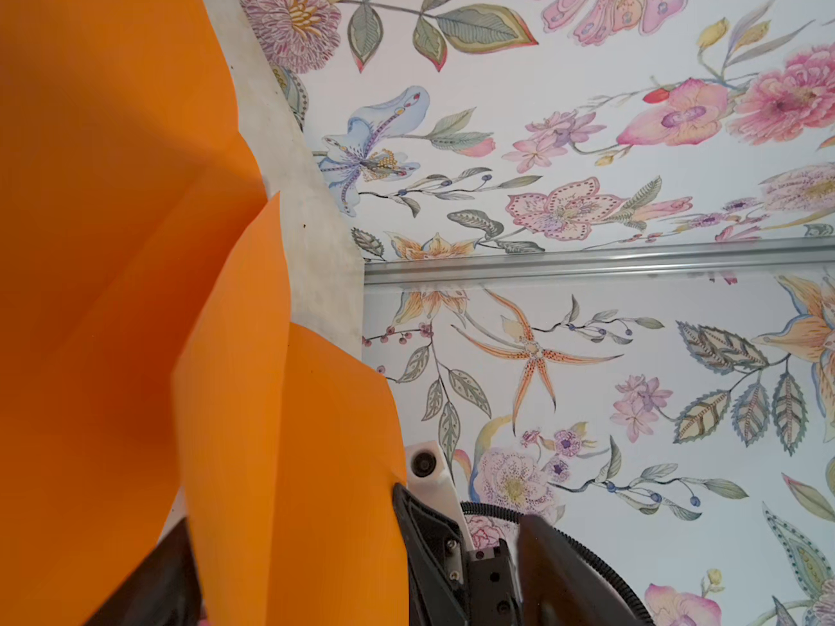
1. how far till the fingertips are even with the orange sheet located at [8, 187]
about 8.3cm
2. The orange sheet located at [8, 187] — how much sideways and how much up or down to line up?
left 12.0cm, up 5.3cm
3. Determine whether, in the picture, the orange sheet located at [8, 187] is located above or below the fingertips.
above
